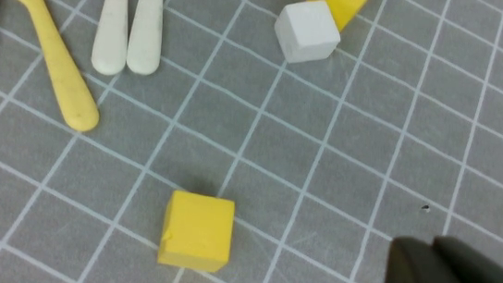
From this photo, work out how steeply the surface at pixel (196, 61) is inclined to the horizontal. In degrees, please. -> 0 deg
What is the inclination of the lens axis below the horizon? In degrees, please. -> 62 deg
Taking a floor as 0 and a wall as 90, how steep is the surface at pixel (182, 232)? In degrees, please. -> 2 deg
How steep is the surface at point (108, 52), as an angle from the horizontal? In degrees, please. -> 7 deg
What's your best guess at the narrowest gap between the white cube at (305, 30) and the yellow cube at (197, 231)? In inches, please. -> 5.2 in
